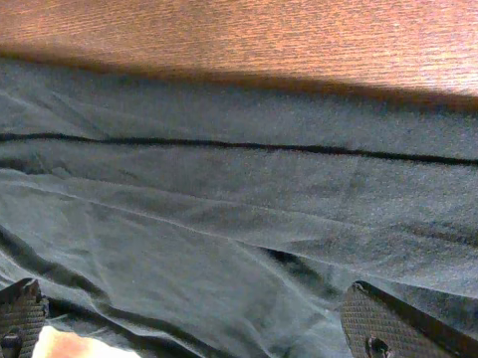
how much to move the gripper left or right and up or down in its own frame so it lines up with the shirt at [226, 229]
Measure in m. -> Go 0.021 m to the right and 0.049 m down.
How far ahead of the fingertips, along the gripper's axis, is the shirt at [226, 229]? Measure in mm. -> 109 mm ahead.
